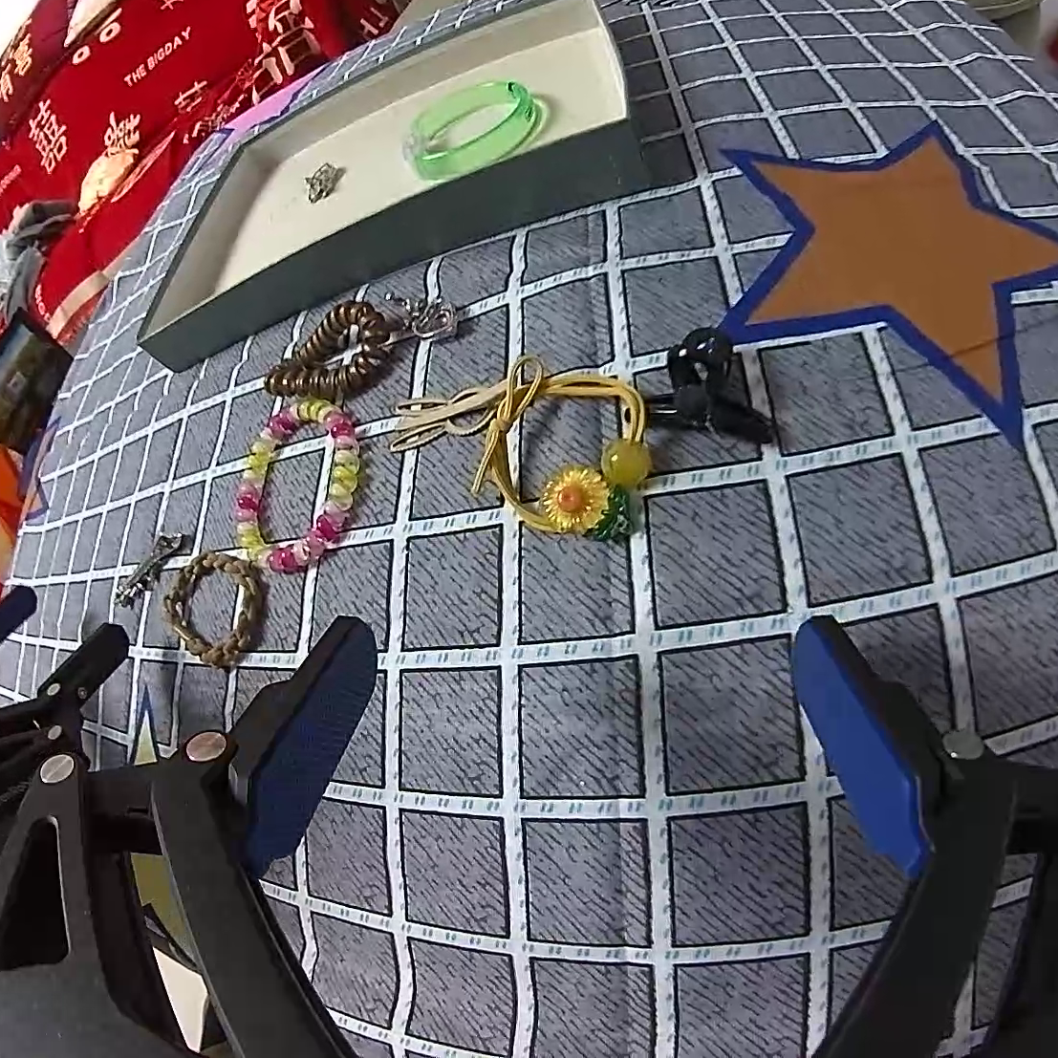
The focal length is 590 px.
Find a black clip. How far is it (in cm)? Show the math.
Pixel: (701, 404)
Edge pixels: (708, 429), (724, 333)
Size in pixels = √((724 - 708)² + (429 - 333)²) = 97 px
Physical size ≈ 2.8 cm
Distance from the camera = focal length · physical size / size in pixels = 590 · 2.8 / 97 = 17.0 cm
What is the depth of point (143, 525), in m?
0.241
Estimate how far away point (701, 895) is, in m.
0.113
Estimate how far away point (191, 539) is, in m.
0.222
